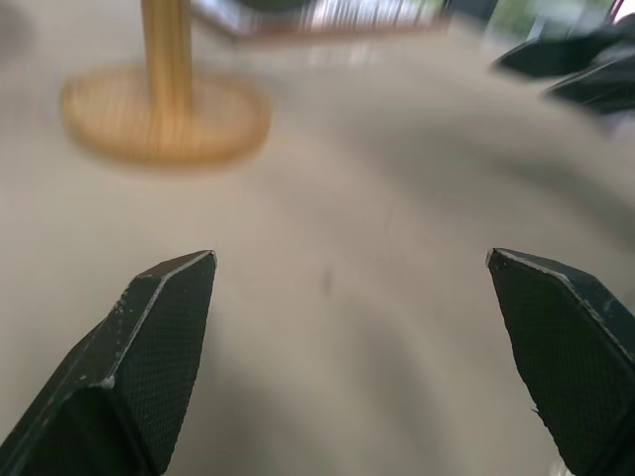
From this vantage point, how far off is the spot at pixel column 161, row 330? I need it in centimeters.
Around 7 cm
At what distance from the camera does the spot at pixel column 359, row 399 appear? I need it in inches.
Around 5 in
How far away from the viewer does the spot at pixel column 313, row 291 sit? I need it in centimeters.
Around 17 cm
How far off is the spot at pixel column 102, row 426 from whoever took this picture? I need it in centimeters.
Around 6 cm
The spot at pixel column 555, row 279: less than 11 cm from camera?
Yep
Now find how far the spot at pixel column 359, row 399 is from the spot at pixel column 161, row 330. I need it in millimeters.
Around 82 mm
